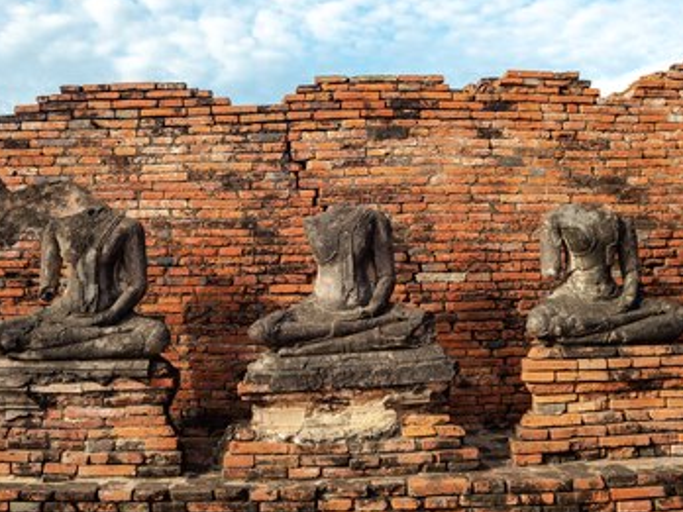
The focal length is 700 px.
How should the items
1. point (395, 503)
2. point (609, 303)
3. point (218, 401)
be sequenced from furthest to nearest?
point (218, 401), point (609, 303), point (395, 503)

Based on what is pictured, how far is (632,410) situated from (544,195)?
2373 mm

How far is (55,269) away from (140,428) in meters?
1.49

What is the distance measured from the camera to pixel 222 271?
21.3 feet

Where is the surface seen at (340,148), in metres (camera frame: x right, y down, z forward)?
(-0.01, -1.02, 6.61)

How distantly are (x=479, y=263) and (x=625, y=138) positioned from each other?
6.16ft

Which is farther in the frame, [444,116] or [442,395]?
[444,116]

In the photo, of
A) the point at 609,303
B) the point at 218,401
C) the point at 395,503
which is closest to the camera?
the point at 395,503

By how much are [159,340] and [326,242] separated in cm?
139

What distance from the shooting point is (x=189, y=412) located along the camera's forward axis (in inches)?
250

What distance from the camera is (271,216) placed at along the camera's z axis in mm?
6527

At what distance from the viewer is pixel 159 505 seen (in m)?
4.28

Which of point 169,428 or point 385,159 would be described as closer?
point 169,428

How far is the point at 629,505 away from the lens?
174 inches

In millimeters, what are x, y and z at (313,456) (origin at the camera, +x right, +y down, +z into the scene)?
(-188, 1299, 4602)

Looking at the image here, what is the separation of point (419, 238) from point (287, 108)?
1748mm

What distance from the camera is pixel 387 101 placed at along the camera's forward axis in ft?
21.9

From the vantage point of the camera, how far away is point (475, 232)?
6.57 m

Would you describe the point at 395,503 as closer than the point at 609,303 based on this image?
Yes

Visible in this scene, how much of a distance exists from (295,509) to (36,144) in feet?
14.2

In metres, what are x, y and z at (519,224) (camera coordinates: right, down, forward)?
(1.65, -0.30, 6.60)

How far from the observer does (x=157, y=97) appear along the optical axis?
6.62 meters

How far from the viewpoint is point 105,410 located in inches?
184
